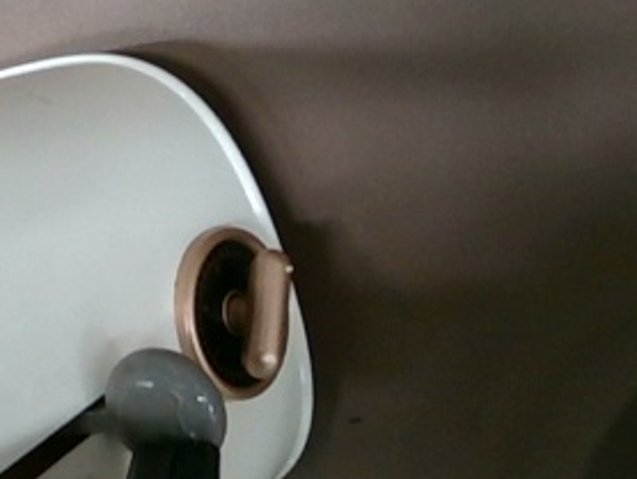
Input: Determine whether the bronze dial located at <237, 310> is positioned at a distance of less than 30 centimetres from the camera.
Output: Yep.
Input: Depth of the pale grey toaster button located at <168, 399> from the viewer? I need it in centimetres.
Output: Around 16.2 centimetres.
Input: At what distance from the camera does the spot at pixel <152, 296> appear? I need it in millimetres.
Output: Around 183 millimetres.
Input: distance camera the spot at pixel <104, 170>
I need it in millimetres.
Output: Around 186 millimetres.
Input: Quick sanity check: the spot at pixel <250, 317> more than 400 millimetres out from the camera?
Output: Nope.
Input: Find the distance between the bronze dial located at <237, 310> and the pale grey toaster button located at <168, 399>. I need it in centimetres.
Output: Around 4.2 centimetres.
